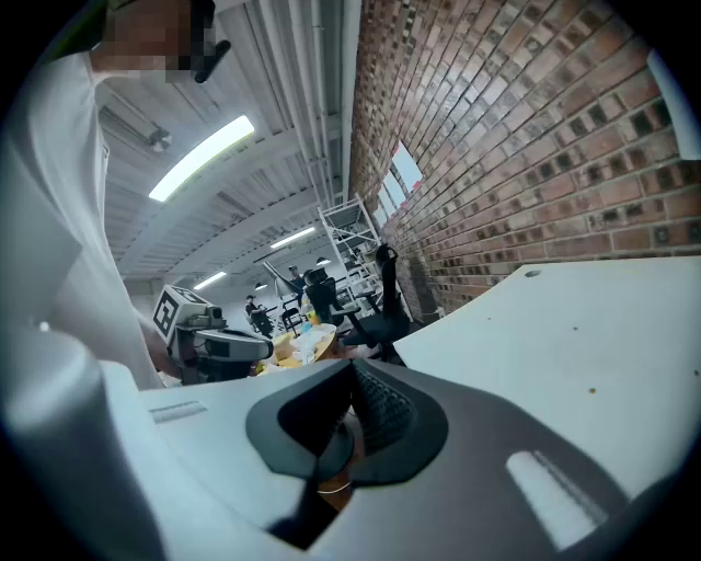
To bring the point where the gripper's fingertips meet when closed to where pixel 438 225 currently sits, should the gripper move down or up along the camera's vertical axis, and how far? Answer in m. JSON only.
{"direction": "up", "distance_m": 0.384}

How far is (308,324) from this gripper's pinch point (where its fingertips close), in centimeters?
95.5

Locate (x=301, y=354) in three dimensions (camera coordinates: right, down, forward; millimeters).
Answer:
(-212, 320, 638)

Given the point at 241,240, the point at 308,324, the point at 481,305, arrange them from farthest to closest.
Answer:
1. the point at 241,240
2. the point at 308,324
3. the point at 481,305

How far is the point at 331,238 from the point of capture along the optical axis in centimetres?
219.9

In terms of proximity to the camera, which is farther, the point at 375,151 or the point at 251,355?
the point at 375,151

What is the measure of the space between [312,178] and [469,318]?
284.3 centimetres

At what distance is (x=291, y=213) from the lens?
10.924ft

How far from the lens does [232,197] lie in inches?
92.60

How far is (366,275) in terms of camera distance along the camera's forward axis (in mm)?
2432

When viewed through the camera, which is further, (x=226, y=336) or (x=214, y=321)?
(x=214, y=321)

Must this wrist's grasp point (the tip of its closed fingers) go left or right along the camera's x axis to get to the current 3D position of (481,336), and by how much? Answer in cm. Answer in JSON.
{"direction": "right", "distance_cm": 28.4}

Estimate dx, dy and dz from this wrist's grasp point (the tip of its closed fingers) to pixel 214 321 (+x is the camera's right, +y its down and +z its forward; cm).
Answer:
(-20.8, 1.4, 10.1)

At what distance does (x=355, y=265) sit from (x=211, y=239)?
3.607 m

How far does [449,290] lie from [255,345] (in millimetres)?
1234

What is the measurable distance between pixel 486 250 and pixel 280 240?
4.497 metres

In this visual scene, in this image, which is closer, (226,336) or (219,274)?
(226,336)

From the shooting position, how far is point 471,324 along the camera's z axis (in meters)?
0.350

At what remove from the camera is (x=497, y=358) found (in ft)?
0.696

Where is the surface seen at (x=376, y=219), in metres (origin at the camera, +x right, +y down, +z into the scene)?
(0.305, -0.752, 2.038)

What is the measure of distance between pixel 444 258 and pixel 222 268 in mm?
5470

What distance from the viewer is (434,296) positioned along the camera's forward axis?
4.474ft

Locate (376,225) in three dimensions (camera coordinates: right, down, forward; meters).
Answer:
(0.317, -0.707, 2.125)

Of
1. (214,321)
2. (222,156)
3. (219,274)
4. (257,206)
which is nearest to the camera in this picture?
(214,321)

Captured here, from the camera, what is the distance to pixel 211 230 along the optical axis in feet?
9.579

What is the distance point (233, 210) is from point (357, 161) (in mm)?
2627

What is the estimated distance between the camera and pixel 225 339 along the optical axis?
169 mm
